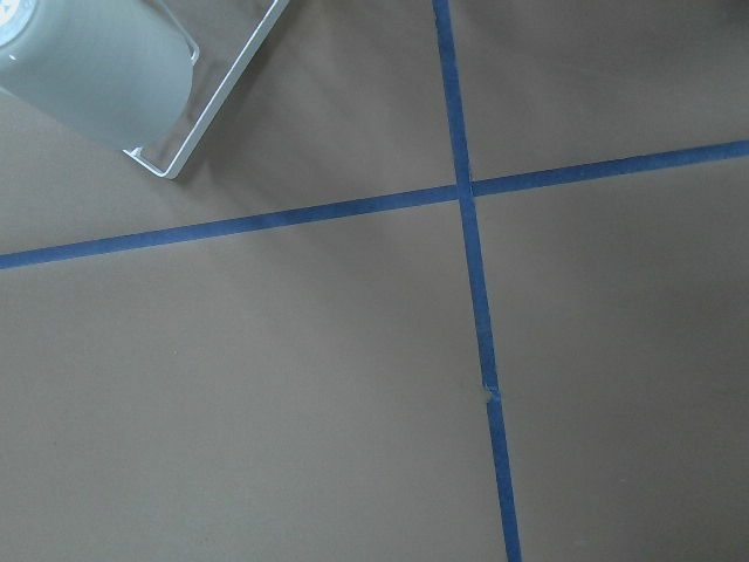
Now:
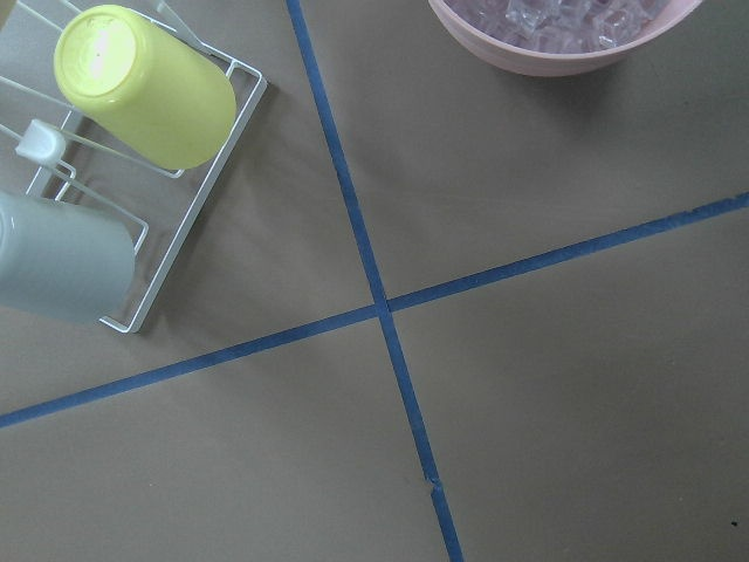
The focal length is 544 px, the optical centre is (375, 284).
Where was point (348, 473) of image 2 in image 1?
[397, 369]
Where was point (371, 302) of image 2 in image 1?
[453, 182]
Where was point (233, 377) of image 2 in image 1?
[281, 246]
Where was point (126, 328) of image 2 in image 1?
[162, 172]
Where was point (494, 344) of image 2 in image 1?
[588, 250]
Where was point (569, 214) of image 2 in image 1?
[706, 109]
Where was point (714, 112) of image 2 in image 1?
out of view
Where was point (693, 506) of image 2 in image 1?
out of view
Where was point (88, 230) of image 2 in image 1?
[141, 24]
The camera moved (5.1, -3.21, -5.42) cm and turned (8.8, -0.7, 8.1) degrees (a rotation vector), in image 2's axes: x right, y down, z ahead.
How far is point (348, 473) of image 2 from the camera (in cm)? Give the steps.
Same point in image 1: (397, 369)
Lens distortion: small
Without the rotation = (397, 369) rotated by (-8.8, 0.7, -8.1) degrees = (423, 453)
Shift in x = 423 - 348 = 75 px
Pixels from centre = 423 - 375 = 48 px
Depth = (focal length * move right - pixels from centre * move ahead) / shift = (544 * 5.1 - 48 * (-5.42)) / 75 = (2774.4 - (-260.16)) / 75 = 3034.56 / 75 = 40.5 cm
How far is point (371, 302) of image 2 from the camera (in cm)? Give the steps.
Same point in image 1: (453, 182)
Lens distortion: small
Without the rotation = (453, 182) rotated by (-8.8, 0.7, -8.1) degrees = (449, 256)
Shift in x = 449 - 371 = 78 px
Pixels from centre = 449 - 375 = 74 px
Depth = (focal length * move right - pixels from centre * move ahead) / shift = (544 * 5.1 - 74 * (-5.42)) / 78 = (2774.4 - (-401.08)) / 78 = 3175.48 / 78 = 40.7 cm
